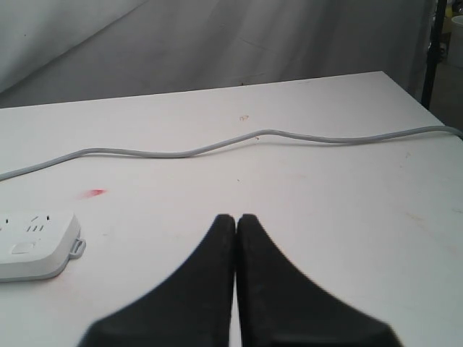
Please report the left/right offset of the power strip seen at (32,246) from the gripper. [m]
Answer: Left: 0.180 m
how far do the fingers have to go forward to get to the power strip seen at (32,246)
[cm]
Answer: 18.1 cm
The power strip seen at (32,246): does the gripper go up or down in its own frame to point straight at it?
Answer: Down
